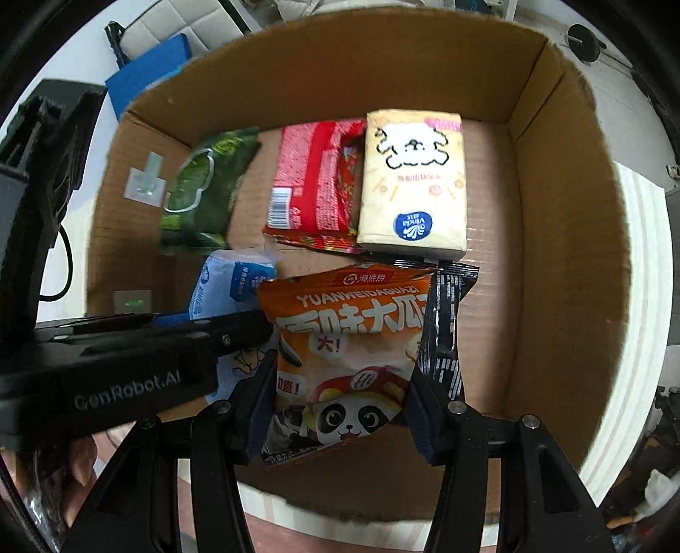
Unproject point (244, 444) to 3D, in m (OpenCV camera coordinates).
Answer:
(-0.027, 0.045, 0.063)

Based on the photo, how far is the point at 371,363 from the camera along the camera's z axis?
8.9 centimetres

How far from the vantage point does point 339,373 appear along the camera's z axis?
9.0 centimetres

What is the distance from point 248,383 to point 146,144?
23.9cm

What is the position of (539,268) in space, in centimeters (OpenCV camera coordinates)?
(13.3, -1.5, 13.5)

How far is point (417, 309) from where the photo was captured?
0.089m

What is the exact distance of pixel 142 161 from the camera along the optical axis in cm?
16.9

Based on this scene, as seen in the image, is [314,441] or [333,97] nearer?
[314,441]

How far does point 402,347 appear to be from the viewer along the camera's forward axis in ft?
0.292

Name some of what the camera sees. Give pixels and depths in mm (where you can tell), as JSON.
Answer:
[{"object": "orange snack bag", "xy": [344, 323], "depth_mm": 88}, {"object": "striped cloth", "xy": [637, 298]}, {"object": "blue pouch", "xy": [229, 285]}, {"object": "blue mat", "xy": [145, 72]}]

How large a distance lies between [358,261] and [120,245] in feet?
0.684

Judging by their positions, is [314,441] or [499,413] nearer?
[314,441]

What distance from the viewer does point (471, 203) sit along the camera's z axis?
163 mm

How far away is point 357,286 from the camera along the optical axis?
0.090 metres

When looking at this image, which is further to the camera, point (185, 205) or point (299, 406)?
point (185, 205)

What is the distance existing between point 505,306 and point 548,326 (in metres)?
0.042

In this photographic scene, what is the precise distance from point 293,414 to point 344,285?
0.054 meters

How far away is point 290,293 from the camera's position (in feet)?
0.301
